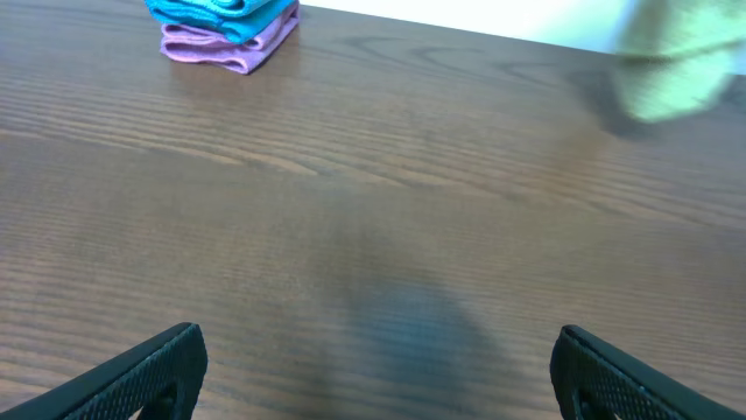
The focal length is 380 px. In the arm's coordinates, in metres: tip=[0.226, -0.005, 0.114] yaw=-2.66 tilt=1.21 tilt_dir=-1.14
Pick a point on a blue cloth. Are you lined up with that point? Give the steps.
Blue cloth: pixel (239, 29)
Where the gripper would land if it went straight down: below the image
Offset right in the image ≈ -0.125 m
Offset up in the image ≈ 0.345 m
Image right, in the arm's axes = (cos(yaw), sin(yaw)) = (cos(-2.66), sin(-2.66)) = (-0.886, -0.463)
Image up, in the arm's axes = (-sin(yaw), cos(yaw)) = (0.463, -0.886)
Move = offset right × image right + offset up × image up = -0.125 × (-0.886, -0.463) + 0.345 × (0.463, -0.886) = (0.270, -0.248) m
Goal = tip + move = (0.226, -0.005) + (0.270, -0.248) = (0.496, -0.253) m
Length of the move = √(0.270² + (-0.248)²) = 0.367 m
Lined up (within 0.02 m)? 0.367 ≥ 0.02, so no
